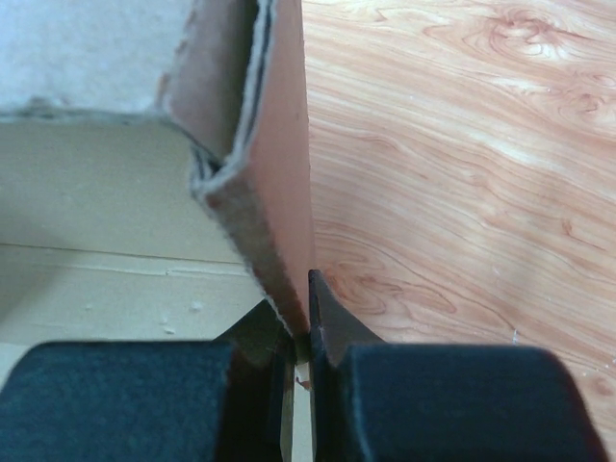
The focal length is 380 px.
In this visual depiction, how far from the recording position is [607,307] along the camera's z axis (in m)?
0.196

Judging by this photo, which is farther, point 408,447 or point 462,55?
point 462,55

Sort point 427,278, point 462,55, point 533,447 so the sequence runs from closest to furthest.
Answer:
point 533,447
point 427,278
point 462,55

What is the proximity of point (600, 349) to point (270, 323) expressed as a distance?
194mm

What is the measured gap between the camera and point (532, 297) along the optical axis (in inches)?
7.91

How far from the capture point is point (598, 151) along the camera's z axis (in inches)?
8.29

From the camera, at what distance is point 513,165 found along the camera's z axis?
0.704 feet

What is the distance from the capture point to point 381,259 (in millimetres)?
213

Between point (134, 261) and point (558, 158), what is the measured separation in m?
0.253

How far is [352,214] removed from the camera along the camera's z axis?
0.219 metres

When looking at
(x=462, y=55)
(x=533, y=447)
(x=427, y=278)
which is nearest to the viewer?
(x=533, y=447)

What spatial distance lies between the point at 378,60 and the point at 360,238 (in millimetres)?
114

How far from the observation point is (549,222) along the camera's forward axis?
0.207m

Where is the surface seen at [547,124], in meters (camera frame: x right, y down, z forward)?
(0.141, -0.061, 0.216)

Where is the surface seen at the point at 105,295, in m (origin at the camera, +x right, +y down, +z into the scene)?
(-0.118, 0.039, 0.220)

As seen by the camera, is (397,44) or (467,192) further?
(397,44)

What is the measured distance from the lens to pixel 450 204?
214mm

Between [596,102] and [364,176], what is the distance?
141 millimetres

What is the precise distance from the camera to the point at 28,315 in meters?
0.221

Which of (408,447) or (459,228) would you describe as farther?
(459,228)

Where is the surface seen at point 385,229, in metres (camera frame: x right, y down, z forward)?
(0.046, 0.001, 0.216)

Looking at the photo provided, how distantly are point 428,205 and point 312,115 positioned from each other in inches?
3.52

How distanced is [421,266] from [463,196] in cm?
4.7
